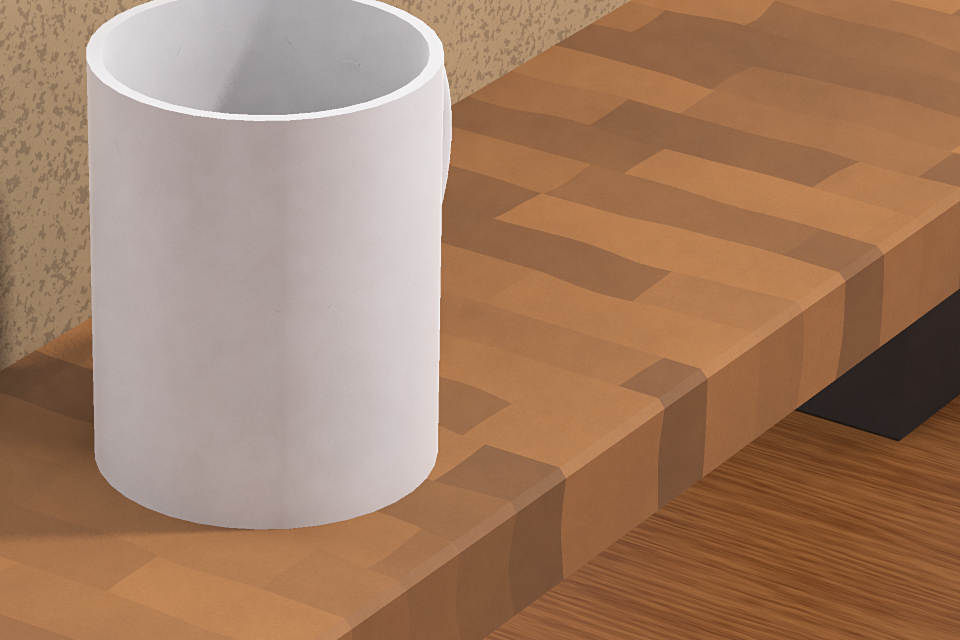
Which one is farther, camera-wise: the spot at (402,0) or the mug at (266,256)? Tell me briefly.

I think the spot at (402,0).

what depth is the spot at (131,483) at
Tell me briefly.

I'd estimate 98.4 centimeters.

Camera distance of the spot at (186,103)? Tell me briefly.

It's about 100.6 centimeters away.

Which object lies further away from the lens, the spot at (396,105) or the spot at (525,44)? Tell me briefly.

The spot at (525,44) is the more distant one.

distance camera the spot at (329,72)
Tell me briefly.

The camera is 100.6 centimeters from the spot at (329,72).

